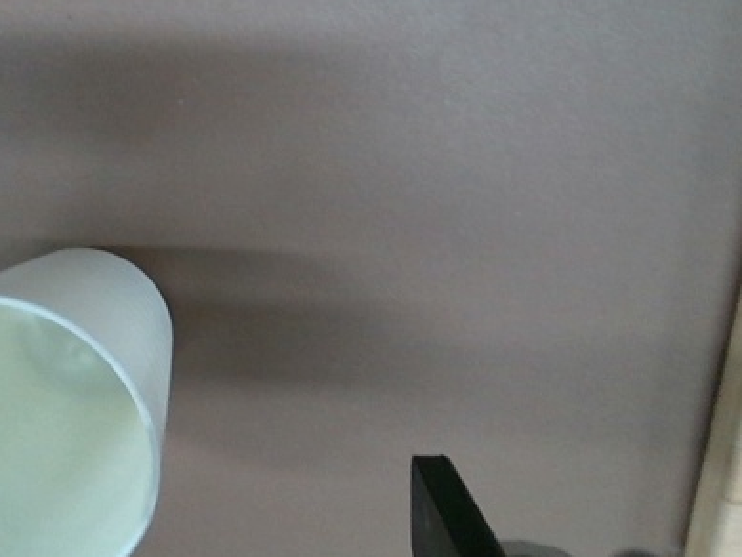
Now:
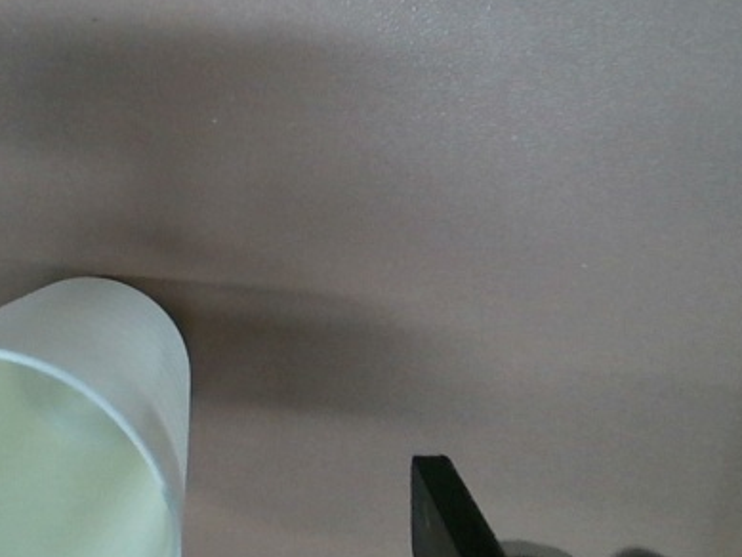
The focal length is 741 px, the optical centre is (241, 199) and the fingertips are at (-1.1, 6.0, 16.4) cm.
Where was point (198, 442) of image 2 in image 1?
[178, 387]
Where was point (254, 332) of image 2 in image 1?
[231, 293]
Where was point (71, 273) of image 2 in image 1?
[63, 245]
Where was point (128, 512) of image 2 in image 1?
[117, 449]
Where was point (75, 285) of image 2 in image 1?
[67, 255]
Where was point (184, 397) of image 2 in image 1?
[164, 346]
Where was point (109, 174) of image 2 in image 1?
[92, 157]
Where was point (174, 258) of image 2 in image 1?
[156, 228]
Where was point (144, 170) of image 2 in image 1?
[123, 151]
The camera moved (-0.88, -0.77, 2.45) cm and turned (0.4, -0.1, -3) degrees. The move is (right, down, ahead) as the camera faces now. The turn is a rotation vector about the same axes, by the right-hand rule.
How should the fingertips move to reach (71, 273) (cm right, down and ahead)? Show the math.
In image 1: (63, 245)
Lens distortion: small
With the camera's turn undone = (63, 245) rotated by (-0.4, 0.1, 3) degrees = (62, 241)
Disparity in y = 241 - 273 = -32 px
Pixels from centre = 241 - 199 = 42 px
Depth = (focal length * move down - pixels from centre * move ahead) / disparity = (741 * (-0.77) - 42 * 2.45) / (-32) = (-570.57 - 102.9) / (-32) = -673.47 / (-32) = 21.0 cm
Right of the camera = (x - centre x) * depth / focal length = (71 - 241) * 21.0 / 741 = -4.8 cm
Down from the camera = (y - centre y) * depth / focal length = (273 - 199) * 21.0 / 741 = 2.1 cm
Offset = (right, down, depth) - fingertips = (-4.8, 2.1, 21.0) - (-1.1, 6.0, 16.4) = (-3.7, -3.9, 4.6) cm
Between the fingers? no
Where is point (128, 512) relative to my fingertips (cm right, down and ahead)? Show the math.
In image 1: (117, 449)
Lens distortion: small
With the camera's turn undone = (117, 449) rotated by (-0.4, 0.1, 3) degrees = (105, 448)
Disparity in y = 448 - 512 = -64 px
Pixels from centre = 448 - 199 = 249 px
Depth = (focal length * move down - pixels from centre * move ahead) / disparity = (741 * (-0.77) - 249 * 2.45) / (-64) = (-570.57 - 610.05) / (-64) = -1180.62 / (-64) = 18.4 cm
Right of the camera = (x - centre x) * depth / focal length = (128 - 241) * 18.4 / 741 = -2.8 cm
Down from the camera = (y - centre y) * depth / focal length = (512 - 199) * 18.4 / 741 = 7.8 cm
Offset = (right, down, depth) - fingertips = (-2.8, 7.8, 18.4) - (-1.1, 6.0, 16.4) = (-1.7, 1.8, 2.0) cm
Between the fingers? no
